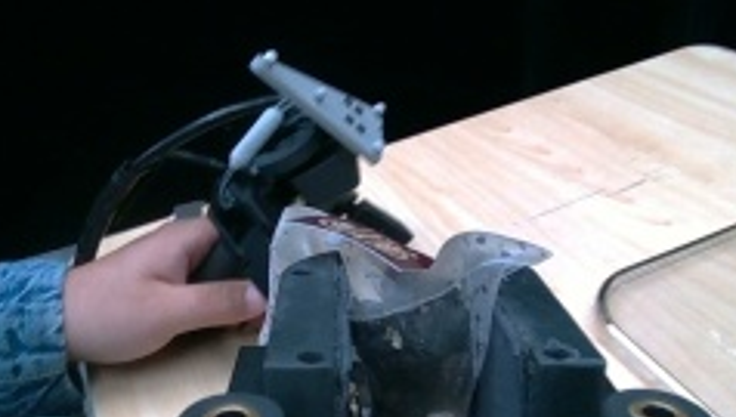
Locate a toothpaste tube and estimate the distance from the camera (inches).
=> Not in frame
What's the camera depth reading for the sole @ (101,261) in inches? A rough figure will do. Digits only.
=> Not found
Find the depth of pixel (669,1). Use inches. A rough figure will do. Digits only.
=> 62
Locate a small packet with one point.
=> (403,353)
